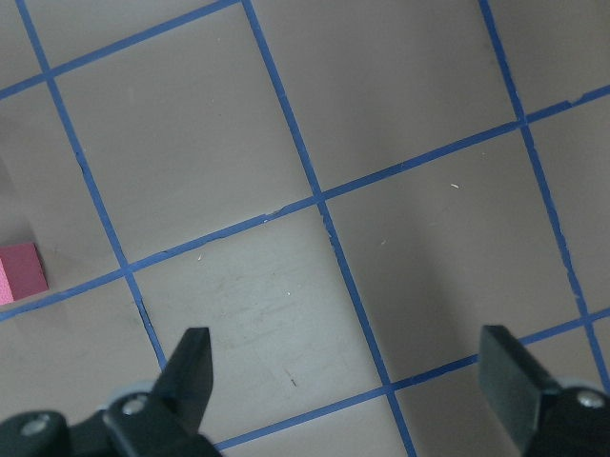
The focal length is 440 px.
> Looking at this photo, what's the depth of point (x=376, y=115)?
49.8 cm
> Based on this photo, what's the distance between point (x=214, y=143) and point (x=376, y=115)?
18.5 cm
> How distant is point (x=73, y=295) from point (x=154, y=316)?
9.7 cm
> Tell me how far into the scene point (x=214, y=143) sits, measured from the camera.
50.3 cm
